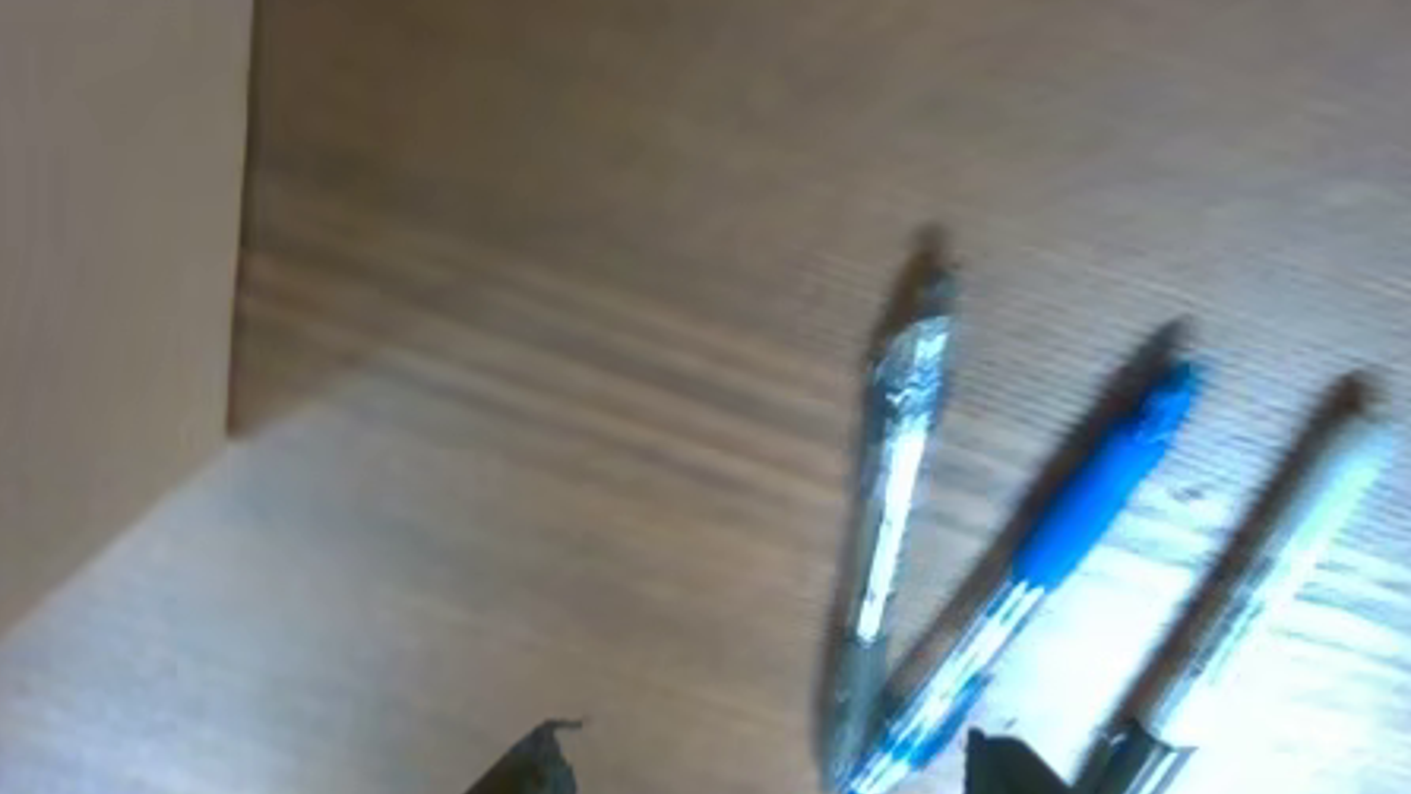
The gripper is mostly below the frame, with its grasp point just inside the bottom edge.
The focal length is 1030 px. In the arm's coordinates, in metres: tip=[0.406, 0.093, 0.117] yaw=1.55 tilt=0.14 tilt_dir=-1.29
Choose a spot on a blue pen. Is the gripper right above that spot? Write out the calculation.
Blue pen: pixel (1089, 501)
Going straight down, the gripper lands at: (865, 300)
Gap right in the picture ≈ 0.048 m
Gap up in the picture ≈ -0.037 m
Picture right, in the arm's axes = (cos(yaw), sin(yaw)) = (cos(1.55), sin(1.55)) = (0.021, 1.000)
Picture up, in the arm's axes = (-sin(yaw), cos(yaw)) = (-1.000, 0.021)
Move = gap right × picture right + gap up × picture up = 0.048 × (0.021, 1.000) + (-0.037) × (-1.000, 0.021) = (0.038, 0.047) m
Goal = tip + move = (0.406, 0.093) + (0.038, 0.047) = (0.444, 0.140) m
Length of the move = √(0.038² + 0.047²) = 0.060 m
Lined up (within 0.02 m)? 0.060 ≥ 0.02, so no
